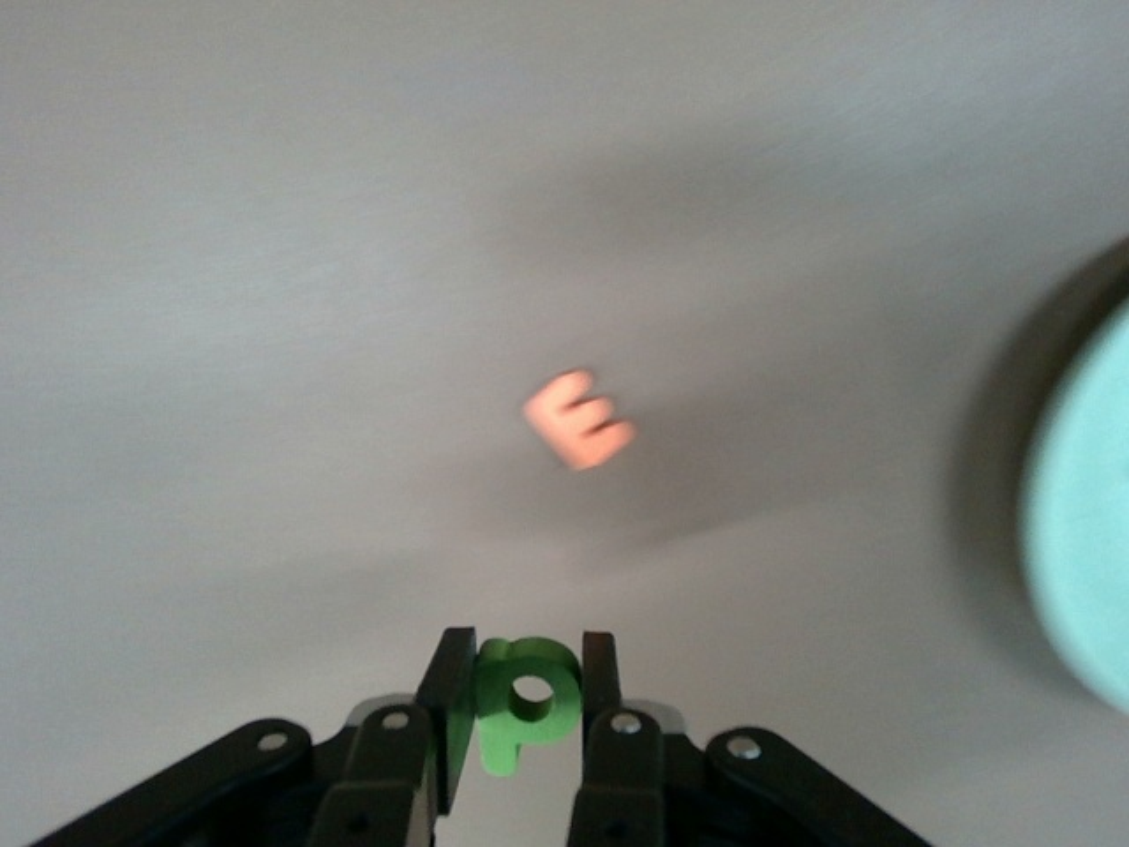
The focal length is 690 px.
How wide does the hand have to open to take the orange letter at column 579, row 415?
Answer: About 2.8 centimeters across.
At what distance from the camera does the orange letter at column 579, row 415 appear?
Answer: It's roughly 23.4 centimeters from the lens.
